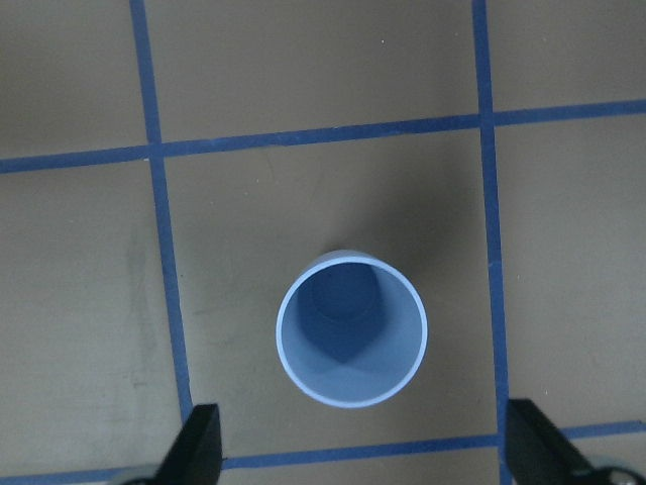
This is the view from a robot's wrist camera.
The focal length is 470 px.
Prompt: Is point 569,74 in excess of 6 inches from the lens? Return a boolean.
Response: true

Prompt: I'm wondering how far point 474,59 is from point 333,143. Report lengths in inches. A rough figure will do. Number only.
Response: 4

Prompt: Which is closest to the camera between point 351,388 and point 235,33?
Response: point 351,388

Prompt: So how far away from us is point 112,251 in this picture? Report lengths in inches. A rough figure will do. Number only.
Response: 13

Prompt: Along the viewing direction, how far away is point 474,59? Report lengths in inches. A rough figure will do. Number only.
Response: 13

